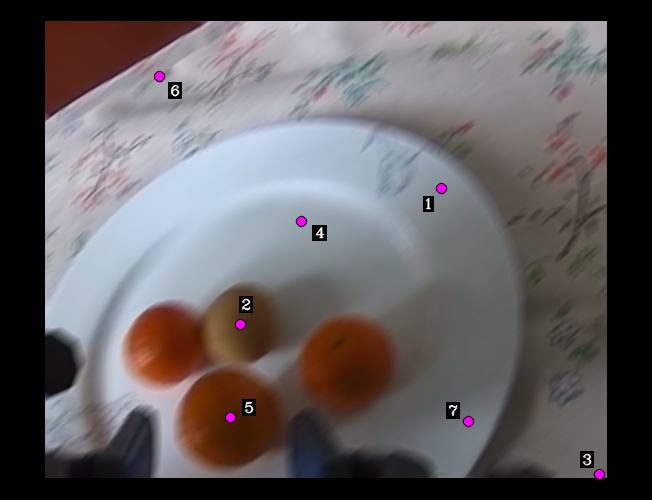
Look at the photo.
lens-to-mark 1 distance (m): 0.234
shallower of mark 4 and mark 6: mark 4
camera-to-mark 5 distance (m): 0.191
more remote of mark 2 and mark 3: mark 2
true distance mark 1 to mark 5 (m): 0.116
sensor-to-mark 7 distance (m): 0.180
